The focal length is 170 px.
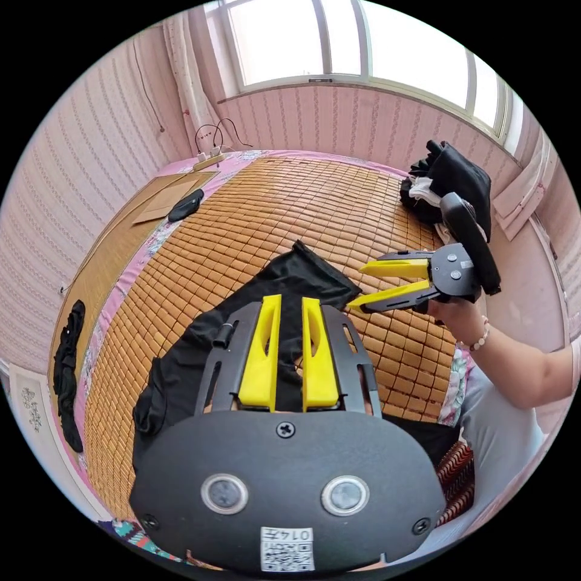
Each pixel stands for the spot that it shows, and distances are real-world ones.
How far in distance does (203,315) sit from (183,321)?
0.216ft

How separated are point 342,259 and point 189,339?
1.145 feet

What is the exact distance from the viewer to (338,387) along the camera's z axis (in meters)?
0.06

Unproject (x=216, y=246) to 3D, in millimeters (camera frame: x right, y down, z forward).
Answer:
(-197, -129, 406)

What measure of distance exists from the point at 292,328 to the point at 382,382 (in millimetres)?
179

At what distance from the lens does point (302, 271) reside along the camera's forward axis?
0.34 meters

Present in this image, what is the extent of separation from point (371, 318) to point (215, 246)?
0.40m

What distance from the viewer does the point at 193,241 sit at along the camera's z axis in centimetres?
43.2

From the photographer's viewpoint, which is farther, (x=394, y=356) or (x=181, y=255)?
(x=181, y=255)

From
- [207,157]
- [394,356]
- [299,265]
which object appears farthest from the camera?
[207,157]

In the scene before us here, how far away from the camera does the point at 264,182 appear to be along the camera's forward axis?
1.721ft

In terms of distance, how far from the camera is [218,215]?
18.46 inches

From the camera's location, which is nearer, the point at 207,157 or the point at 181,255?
the point at 181,255

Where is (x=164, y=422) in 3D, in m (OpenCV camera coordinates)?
(-0.264, 0.260, 0.230)

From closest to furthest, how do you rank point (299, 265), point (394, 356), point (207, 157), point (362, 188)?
point (394, 356), point (299, 265), point (362, 188), point (207, 157)

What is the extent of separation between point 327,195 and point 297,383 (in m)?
0.49

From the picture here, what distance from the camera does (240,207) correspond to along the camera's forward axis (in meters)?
0.47

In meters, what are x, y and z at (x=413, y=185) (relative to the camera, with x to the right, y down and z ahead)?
(0.340, -0.311, 0.344)

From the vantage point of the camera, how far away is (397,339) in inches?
10.36

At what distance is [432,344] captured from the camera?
24.8 centimetres

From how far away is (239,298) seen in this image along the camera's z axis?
33.0 centimetres

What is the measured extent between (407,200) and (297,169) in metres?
0.42

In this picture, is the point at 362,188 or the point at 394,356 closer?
the point at 394,356
